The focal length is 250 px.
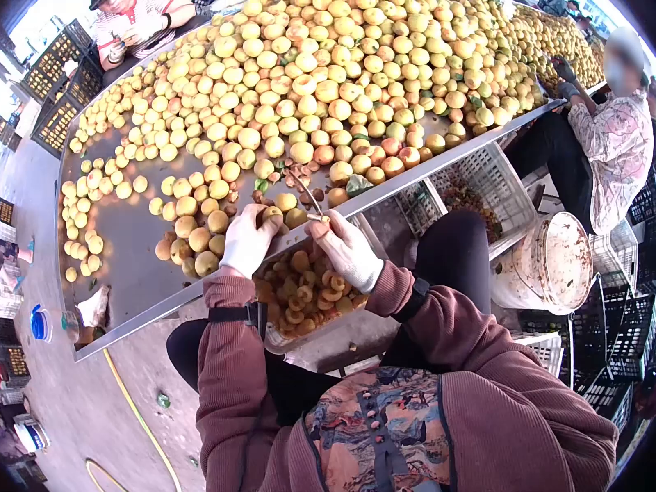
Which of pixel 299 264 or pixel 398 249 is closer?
pixel 299 264

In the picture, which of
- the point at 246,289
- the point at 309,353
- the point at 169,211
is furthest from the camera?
the point at 309,353

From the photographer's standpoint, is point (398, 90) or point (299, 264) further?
point (299, 264)

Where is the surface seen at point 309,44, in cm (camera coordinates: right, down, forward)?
(-3.6, -45.0, 43.0)

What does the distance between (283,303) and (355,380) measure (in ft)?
1.13

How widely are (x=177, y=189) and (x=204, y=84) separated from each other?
0.928 feet

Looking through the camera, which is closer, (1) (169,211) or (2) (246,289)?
(2) (246,289)

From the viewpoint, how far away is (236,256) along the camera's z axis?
1.152ft

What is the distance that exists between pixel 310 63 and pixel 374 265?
45.8 cm

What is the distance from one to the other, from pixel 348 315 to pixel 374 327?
0.10 meters

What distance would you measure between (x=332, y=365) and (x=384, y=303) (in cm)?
56.6

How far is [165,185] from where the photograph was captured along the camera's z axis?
0.48 m

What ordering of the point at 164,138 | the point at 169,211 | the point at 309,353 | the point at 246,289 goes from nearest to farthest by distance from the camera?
the point at 246,289
the point at 169,211
the point at 164,138
the point at 309,353

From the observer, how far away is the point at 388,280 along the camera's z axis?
1.099 ft

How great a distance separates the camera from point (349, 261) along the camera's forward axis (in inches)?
13.00

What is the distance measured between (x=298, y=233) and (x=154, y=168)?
47.8 centimetres

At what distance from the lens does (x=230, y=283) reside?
32.6 centimetres

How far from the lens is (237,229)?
36.6cm

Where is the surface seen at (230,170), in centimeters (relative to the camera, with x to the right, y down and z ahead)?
(-20.9, -16.3, 49.7)

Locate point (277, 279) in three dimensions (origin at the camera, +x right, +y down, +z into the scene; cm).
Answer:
(-13.8, 9.1, 67.2)

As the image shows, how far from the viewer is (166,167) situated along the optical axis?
53.9 cm

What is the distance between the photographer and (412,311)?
1.126 feet

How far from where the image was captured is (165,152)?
1.663 ft
